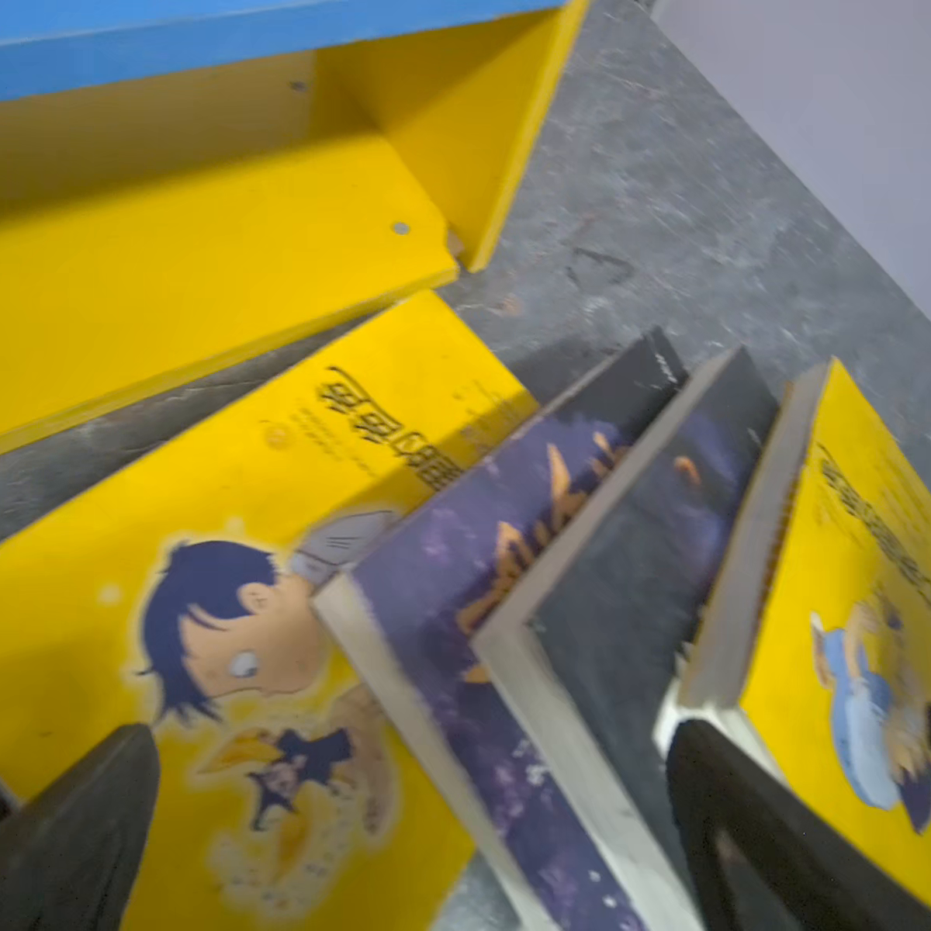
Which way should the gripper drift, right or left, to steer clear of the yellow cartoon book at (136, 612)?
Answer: right
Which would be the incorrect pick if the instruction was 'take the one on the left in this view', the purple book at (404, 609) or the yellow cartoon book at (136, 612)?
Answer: the purple book
